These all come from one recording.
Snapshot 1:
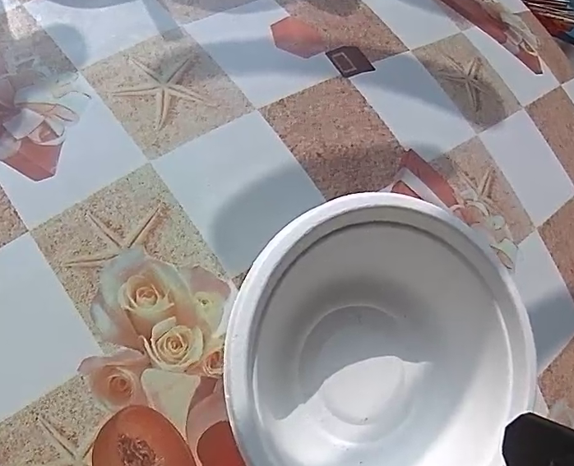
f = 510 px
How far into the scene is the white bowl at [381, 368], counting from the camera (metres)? 0.224 metres
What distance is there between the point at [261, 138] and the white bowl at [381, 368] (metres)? 0.123 metres
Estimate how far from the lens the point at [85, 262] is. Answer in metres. 0.207 metres
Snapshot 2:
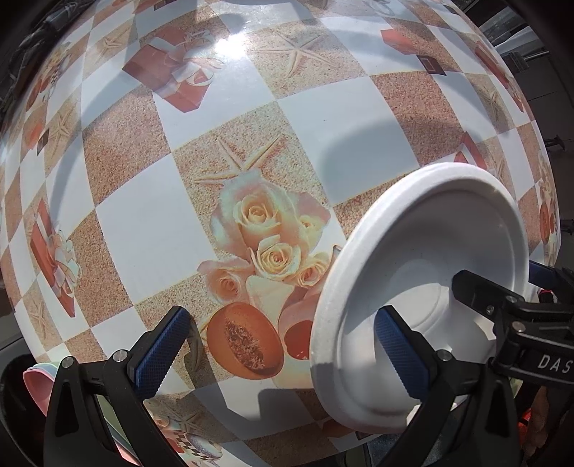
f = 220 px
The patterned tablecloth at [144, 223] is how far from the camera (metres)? 0.106 metres
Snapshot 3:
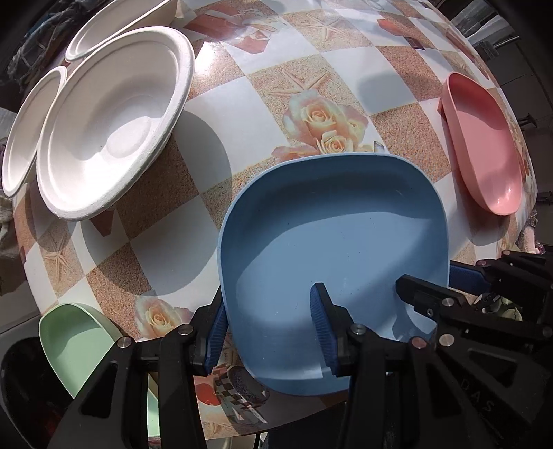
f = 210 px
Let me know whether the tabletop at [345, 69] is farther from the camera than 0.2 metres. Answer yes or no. No
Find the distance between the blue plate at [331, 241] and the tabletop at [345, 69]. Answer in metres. 0.134 metres
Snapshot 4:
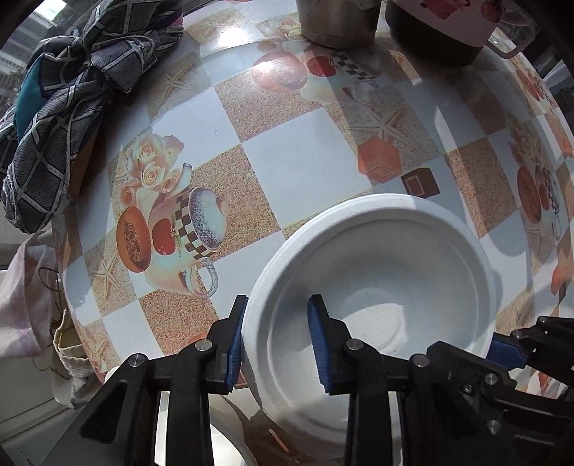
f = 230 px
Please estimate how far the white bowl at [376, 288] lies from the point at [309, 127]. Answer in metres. 0.111 metres
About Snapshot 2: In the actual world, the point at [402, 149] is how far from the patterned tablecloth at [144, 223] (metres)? 0.154 metres
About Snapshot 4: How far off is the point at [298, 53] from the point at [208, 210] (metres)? 0.150 metres
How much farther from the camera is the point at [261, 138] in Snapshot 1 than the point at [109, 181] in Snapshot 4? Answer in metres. 0.095 metres
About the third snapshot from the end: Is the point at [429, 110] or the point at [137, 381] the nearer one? The point at [137, 381]
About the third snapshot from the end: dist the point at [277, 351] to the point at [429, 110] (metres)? 0.185 metres
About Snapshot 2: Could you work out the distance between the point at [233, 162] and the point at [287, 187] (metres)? 0.031 metres
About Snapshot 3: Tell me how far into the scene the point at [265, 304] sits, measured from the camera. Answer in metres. 0.125 metres
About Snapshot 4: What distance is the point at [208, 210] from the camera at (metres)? 0.146 metres
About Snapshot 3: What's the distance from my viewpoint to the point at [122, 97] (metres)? 0.115 metres
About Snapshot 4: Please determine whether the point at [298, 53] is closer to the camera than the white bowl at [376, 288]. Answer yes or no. No
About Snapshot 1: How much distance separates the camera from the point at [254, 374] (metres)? 0.170 metres
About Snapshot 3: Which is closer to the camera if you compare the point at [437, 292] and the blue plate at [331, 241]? The point at [437, 292]
